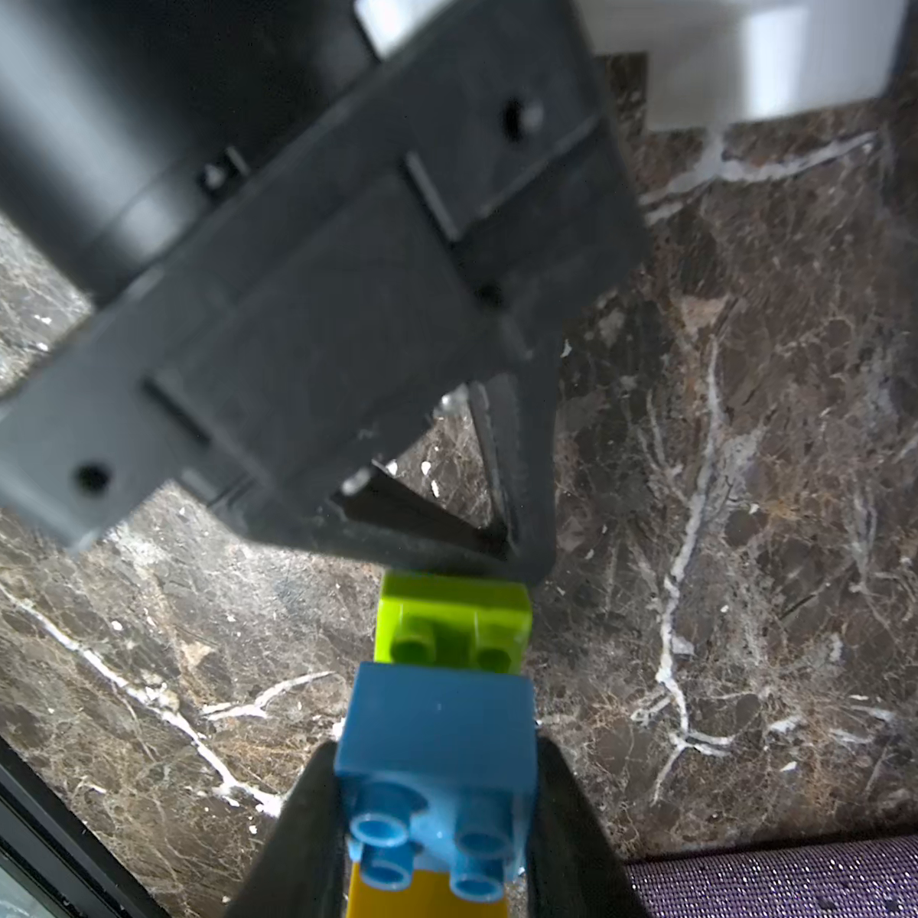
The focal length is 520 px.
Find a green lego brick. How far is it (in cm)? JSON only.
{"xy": [457, 623], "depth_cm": 10.5}
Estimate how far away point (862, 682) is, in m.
0.239
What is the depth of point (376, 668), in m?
0.094
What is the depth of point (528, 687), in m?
0.092
